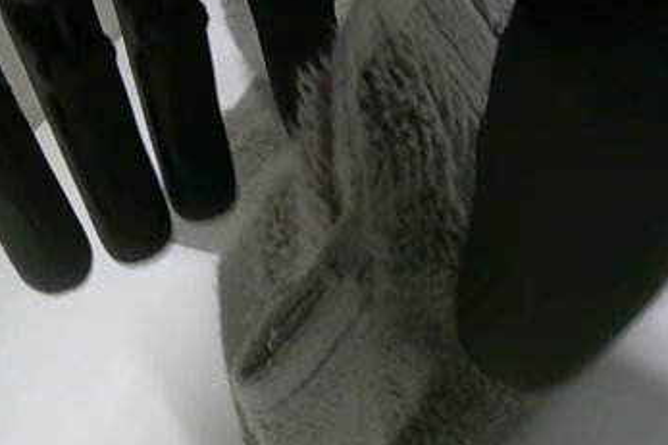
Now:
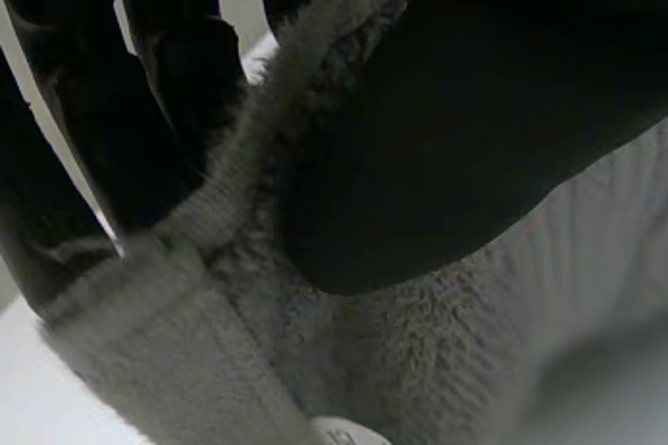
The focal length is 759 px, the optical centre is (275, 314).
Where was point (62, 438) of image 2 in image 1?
out of view
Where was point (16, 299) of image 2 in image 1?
out of view
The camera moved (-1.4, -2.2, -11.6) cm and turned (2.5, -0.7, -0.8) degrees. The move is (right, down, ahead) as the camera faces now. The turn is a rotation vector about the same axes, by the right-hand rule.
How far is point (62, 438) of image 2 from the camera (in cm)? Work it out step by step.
Same point in image 1: out of view, so can't triangulate
Depth by eye ≈ 50.2 cm
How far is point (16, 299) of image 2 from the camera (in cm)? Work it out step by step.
Same point in image 1: out of view, so can't triangulate
Depth by eye ≈ 73.6 cm
